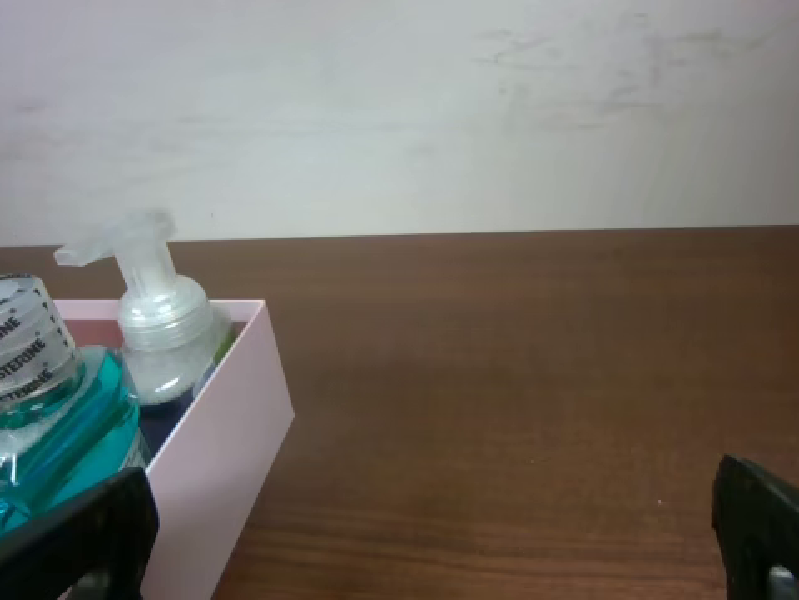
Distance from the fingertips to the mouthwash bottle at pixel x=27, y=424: 14.8 cm.
